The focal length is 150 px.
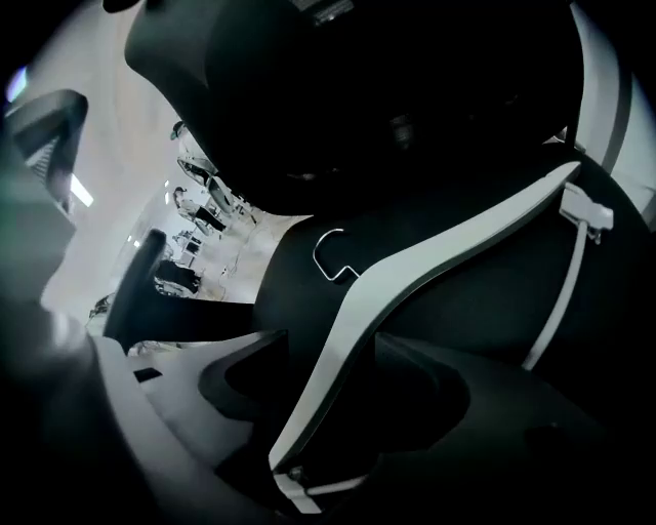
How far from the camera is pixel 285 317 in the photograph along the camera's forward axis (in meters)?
0.163

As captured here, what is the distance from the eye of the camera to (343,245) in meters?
0.166

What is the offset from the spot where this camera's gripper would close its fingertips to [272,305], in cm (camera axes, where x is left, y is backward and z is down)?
(6.6, -8.0, 1.0)

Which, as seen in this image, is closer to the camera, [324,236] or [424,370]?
[424,370]

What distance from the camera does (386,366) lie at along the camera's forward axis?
7.5cm

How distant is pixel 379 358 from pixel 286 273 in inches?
6.06

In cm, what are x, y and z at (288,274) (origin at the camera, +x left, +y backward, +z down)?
(5.3, -19.8, 2.4)

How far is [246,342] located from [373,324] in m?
0.075

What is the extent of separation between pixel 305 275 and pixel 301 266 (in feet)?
0.059

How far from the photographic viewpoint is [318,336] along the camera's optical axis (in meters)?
0.128

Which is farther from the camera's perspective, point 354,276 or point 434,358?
point 354,276

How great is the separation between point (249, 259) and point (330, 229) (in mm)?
1631

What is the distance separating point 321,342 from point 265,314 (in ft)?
0.319

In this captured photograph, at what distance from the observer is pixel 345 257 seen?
15.5 cm

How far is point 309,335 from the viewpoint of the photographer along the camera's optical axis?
13.4 cm

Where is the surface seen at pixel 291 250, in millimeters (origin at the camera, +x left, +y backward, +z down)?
(55, -225, -7)

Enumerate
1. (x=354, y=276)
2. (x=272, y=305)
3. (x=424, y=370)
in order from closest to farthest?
(x=424, y=370) → (x=354, y=276) → (x=272, y=305)

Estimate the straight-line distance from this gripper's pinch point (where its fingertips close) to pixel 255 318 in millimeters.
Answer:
134

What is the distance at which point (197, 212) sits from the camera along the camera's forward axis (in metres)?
2.621

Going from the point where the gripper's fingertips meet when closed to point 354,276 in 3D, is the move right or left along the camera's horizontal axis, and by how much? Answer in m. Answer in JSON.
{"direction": "right", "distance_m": 0.029}

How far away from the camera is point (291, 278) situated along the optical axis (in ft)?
0.626

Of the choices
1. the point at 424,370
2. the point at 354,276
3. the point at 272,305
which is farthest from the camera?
the point at 272,305

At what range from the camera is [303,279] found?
6.93 inches

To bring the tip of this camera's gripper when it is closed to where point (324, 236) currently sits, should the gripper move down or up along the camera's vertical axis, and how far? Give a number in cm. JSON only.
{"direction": "up", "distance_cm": 7.7}

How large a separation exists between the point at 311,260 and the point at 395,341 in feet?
0.431

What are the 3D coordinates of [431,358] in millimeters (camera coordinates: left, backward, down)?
(-43, -52, 43)
